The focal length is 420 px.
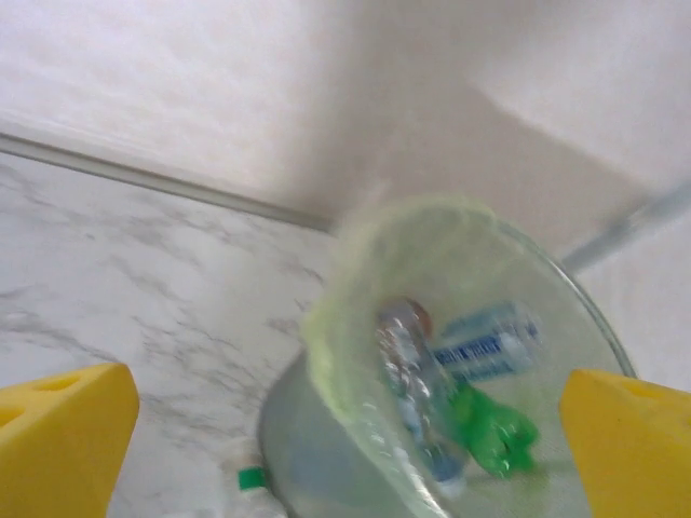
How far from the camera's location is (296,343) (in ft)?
1.760

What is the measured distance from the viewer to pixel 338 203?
2.184ft

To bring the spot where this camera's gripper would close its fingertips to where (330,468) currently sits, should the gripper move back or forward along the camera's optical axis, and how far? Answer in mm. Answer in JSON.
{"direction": "forward", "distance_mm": 204}

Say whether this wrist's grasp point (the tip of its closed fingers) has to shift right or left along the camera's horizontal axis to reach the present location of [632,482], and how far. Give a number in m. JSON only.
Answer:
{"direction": "right", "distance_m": 0.049}

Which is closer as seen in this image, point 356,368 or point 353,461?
point 356,368

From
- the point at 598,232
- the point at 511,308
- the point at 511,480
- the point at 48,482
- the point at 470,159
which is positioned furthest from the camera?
the point at 598,232

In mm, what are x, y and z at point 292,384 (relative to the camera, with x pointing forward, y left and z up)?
(381, 47, -115)

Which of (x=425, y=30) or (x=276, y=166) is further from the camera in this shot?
(x=276, y=166)

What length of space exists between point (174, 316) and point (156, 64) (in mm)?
278

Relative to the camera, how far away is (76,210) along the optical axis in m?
0.495

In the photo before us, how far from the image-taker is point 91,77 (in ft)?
1.507

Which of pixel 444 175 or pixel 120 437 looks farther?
pixel 444 175

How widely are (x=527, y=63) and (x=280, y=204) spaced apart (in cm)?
38.0

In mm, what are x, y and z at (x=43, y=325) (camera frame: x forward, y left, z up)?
(418, 300, -68)

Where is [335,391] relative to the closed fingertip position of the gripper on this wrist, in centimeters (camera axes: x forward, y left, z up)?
(14.6, 0.6, -4.7)

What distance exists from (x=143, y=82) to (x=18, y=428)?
1.615ft

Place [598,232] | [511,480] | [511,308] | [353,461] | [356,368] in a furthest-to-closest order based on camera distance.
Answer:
[598,232]
[511,308]
[511,480]
[353,461]
[356,368]

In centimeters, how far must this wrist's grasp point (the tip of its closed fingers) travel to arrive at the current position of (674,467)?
5.8

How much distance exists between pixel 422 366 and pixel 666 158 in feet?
1.786

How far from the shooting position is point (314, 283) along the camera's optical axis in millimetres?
601

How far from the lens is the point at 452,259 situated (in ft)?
1.302

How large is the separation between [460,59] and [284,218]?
323mm

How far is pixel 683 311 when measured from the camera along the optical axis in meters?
0.659

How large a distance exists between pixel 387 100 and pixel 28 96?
0.412m

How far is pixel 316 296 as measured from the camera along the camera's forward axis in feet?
1.938

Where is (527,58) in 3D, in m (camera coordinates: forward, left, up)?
(0.471, -0.206, 0.223)

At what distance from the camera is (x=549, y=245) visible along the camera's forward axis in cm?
80.9
